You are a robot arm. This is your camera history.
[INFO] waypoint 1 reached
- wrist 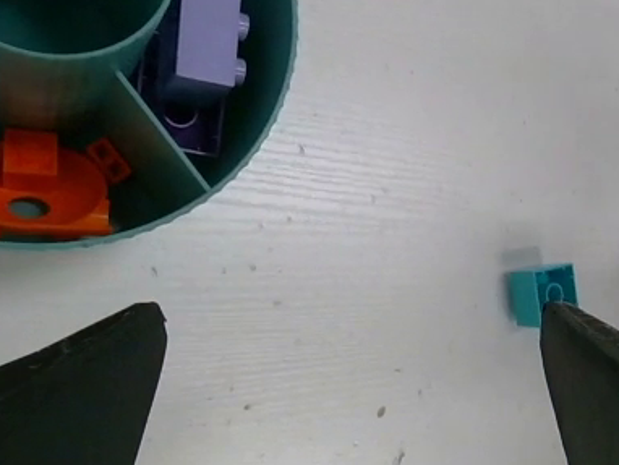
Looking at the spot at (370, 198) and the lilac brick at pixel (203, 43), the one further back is the spot at (370, 198).
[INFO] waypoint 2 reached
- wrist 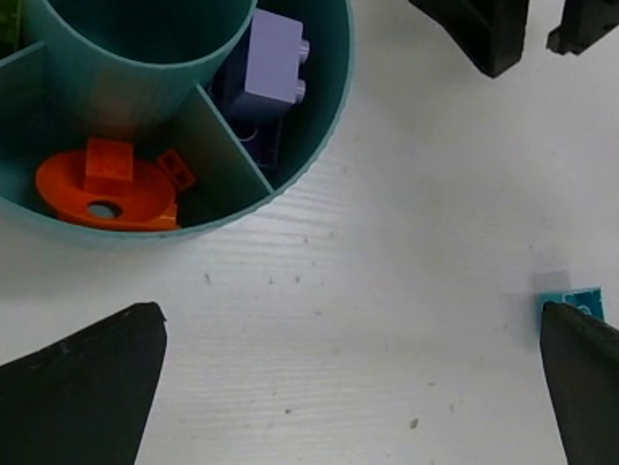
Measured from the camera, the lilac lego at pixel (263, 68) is two hundred twenty-nine millimetres away.
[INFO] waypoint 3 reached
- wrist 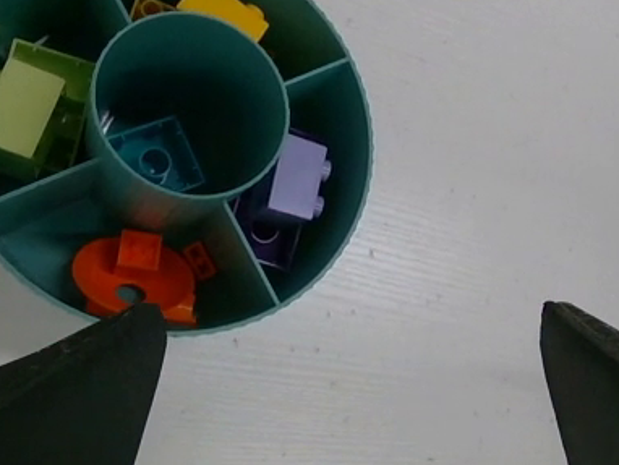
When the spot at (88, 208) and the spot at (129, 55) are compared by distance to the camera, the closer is the spot at (129, 55).
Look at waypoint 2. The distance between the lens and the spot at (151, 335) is one hundred forty-eight millimetres.
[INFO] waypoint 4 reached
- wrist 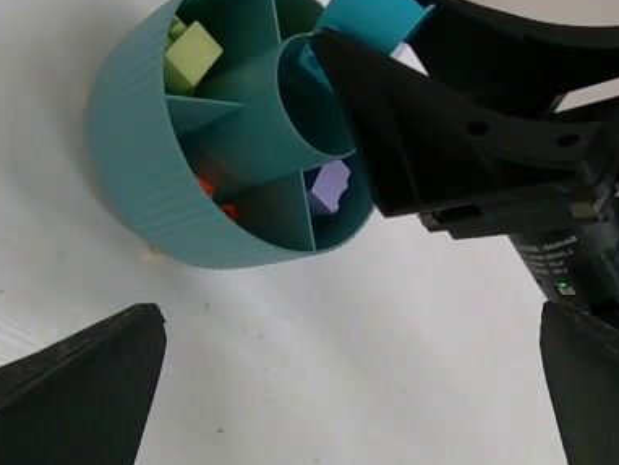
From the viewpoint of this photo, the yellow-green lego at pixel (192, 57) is three hundred eight millimetres away.
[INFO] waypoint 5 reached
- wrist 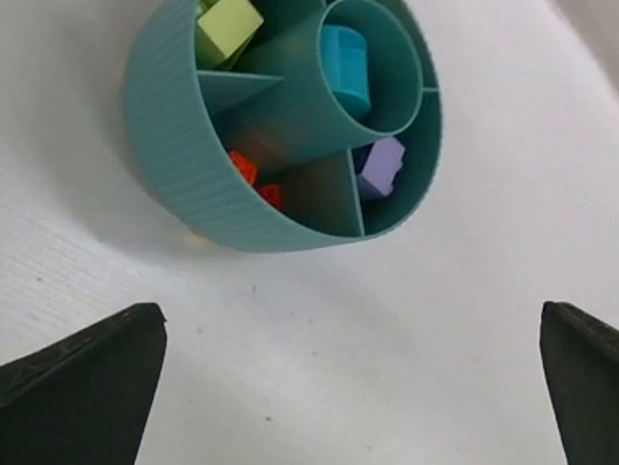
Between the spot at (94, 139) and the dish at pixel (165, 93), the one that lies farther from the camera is the spot at (94, 139).
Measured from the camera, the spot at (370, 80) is three hundred nineteen millimetres away.
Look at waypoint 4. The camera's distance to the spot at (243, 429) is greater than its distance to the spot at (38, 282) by sixty-six millimetres.
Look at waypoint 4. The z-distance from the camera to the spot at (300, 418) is four hundred nineteen millimetres.
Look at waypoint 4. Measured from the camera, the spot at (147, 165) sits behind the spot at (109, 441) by one hundred seventy-three millimetres.
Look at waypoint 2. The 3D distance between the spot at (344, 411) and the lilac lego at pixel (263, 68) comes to one hundred seventy-one millimetres.
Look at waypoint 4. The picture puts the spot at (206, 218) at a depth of two hundred ninety-five millimetres.
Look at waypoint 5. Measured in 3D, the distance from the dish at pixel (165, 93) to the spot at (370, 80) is one hundred three millimetres.
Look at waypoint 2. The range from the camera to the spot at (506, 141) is three hundred seventy-one millimetres.
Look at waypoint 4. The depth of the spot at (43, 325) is three hundred twenty millimetres.
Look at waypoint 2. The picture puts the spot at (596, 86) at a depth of four hundred five millimetres.
